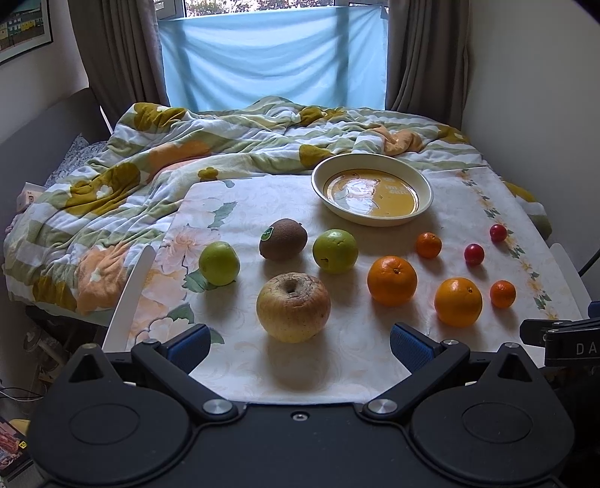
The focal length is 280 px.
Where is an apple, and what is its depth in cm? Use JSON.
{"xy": [293, 307], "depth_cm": 24.2}
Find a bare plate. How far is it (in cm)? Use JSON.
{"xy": [372, 190], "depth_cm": 44.8}
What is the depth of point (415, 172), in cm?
43.9
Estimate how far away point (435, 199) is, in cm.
43.9
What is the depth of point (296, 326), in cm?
24.3
